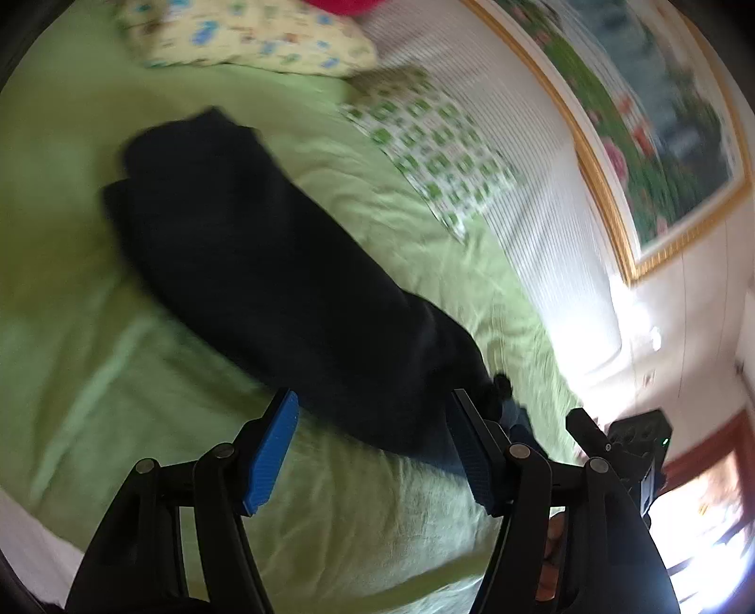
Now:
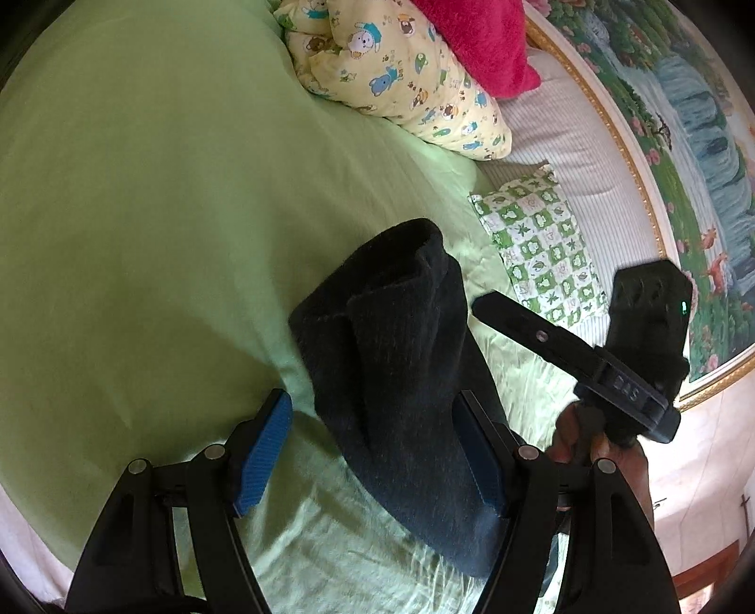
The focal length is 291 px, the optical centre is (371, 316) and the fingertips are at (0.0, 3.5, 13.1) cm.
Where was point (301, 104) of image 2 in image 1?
[134, 78]
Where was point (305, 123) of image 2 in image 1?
[134, 90]
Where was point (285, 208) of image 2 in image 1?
[107, 144]
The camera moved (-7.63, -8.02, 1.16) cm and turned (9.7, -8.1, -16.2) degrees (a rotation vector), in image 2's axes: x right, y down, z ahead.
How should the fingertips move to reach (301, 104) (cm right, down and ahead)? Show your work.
Match in image 1: (134, 78)
Lens distortion: too large to triangulate
Depth ≈ 17.8 cm
Right of the camera ≈ -5.5 cm
Down from the camera ≈ -16.5 cm
Offset = (right, down, depth) − fingertips = (-5.5, -16.5, 17.8) − (0.0, 3.5, 13.1) = (-5.5, -20.0, 4.7) cm
Would the fingertips close on that exact spot? no
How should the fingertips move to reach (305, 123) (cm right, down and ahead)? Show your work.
Match in image 1: (134, 90)
Lens distortion: too large to triangulate
Depth ≈ 17.5 cm
Right of the camera ≈ -4.9 cm
Down from the camera ≈ -14.1 cm
Offset = (right, down, depth) − fingertips = (-4.9, -14.1, 17.5) − (0.0, 3.5, 13.1) = (-4.9, -17.6, 4.4) cm
Would the fingertips close on that exact spot? no
